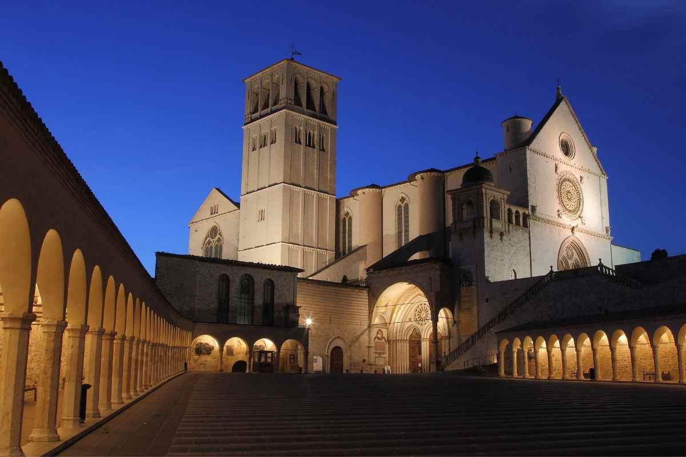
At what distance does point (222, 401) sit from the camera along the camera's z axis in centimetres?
1838

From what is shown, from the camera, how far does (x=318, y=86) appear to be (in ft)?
234

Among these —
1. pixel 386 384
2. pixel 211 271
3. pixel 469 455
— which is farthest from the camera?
pixel 211 271

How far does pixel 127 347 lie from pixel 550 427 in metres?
12.1

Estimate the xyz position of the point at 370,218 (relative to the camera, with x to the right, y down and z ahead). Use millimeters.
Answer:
(2504, -904, 65625)

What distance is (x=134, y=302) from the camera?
21.0 metres

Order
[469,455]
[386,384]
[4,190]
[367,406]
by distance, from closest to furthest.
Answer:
1. [4,190]
2. [469,455]
3. [367,406]
4. [386,384]

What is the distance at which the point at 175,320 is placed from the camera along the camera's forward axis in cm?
3800

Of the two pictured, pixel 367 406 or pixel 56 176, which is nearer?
pixel 56 176

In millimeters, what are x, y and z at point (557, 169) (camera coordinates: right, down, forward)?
(16666, -4549, 56406)

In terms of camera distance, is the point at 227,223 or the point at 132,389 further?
the point at 227,223

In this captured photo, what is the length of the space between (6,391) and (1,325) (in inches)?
349

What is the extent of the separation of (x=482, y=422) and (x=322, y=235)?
5441 centimetres

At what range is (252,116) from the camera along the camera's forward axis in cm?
7138

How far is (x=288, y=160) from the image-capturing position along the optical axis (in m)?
66.4

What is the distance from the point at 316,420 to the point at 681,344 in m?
20.8

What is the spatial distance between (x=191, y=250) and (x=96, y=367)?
214ft

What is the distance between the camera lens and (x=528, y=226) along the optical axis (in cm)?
5262

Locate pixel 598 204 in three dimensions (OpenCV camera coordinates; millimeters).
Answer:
(20970, -1949, 59688)

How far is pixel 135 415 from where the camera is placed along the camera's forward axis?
634 inches

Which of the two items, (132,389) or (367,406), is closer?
(367,406)

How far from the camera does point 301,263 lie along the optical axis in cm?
6512

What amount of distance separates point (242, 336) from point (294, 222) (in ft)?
66.7
